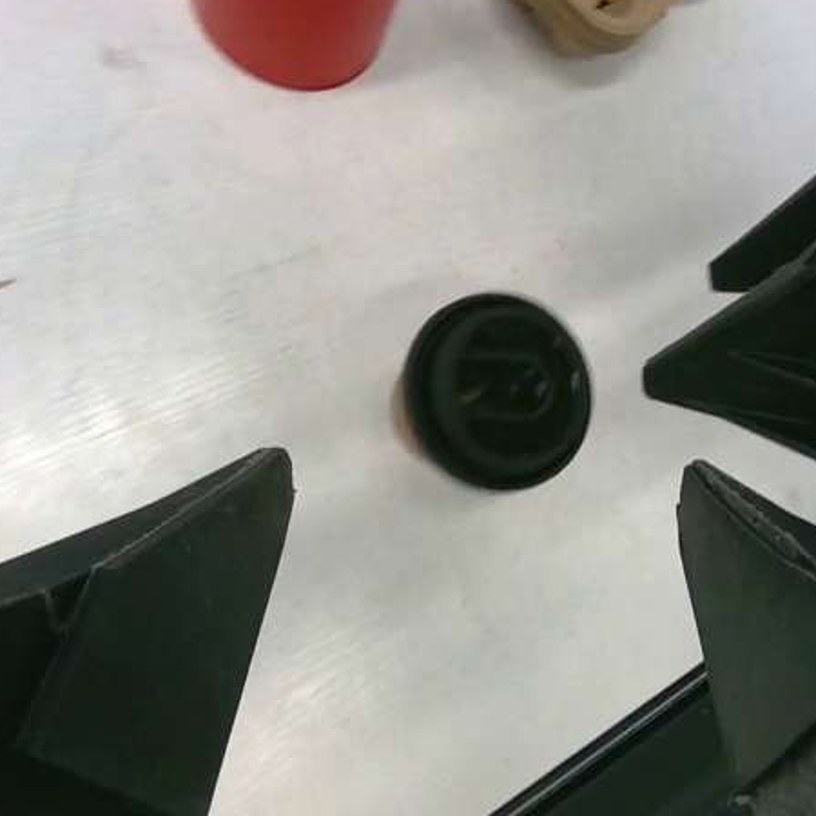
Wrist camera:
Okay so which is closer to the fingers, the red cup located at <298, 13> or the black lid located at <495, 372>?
The black lid
